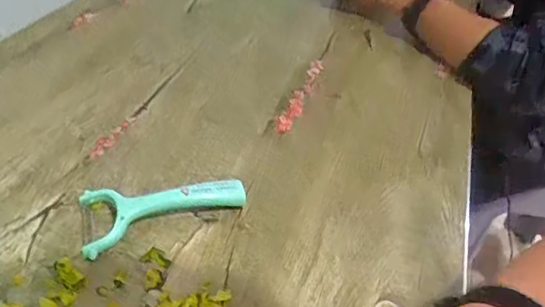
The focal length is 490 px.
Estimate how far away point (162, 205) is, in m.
0.402
